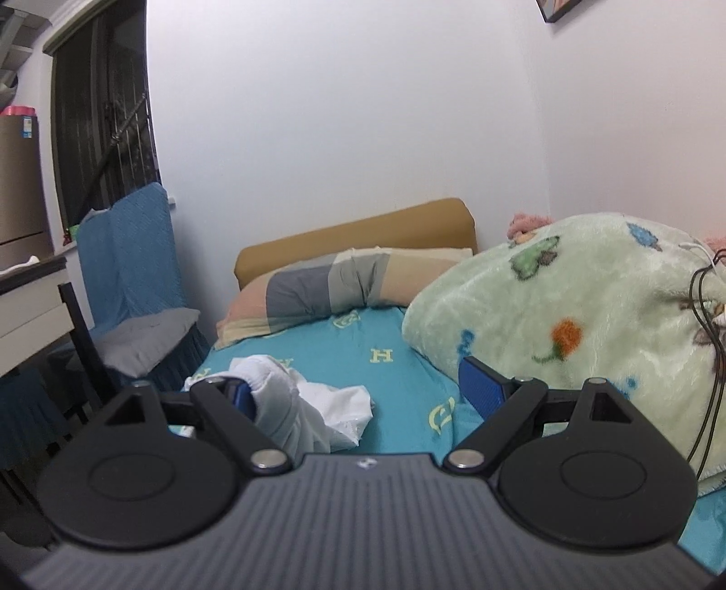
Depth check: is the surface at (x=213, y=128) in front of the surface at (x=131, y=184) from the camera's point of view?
Yep.
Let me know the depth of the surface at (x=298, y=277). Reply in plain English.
Its depth is about 85.3 cm.
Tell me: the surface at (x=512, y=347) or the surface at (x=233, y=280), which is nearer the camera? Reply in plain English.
That's the surface at (x=512, y=347).
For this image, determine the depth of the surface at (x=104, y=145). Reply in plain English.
It's roughly 123.3 cm from the lens.
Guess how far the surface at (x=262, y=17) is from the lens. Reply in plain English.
Roughly 98.8 cm.
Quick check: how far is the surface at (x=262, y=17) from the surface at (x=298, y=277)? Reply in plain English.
Approximately 107.7 cm.
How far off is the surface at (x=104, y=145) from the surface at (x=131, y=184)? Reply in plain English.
It's about 32.2 cm.
